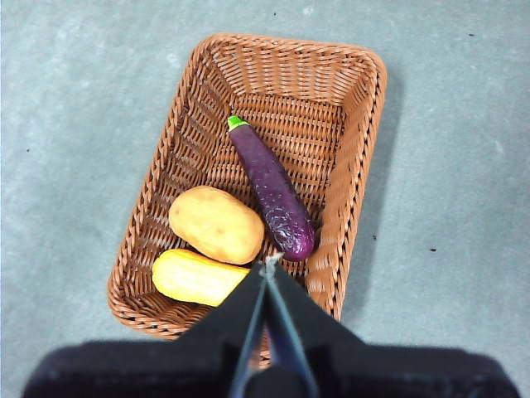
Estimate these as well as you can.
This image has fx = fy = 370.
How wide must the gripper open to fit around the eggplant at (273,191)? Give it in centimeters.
3.4
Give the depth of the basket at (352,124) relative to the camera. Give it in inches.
14.3
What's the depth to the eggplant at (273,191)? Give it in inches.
13.1
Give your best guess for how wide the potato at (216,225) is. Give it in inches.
2.2
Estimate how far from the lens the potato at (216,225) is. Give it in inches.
12.1
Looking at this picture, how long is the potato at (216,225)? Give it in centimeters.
8.6
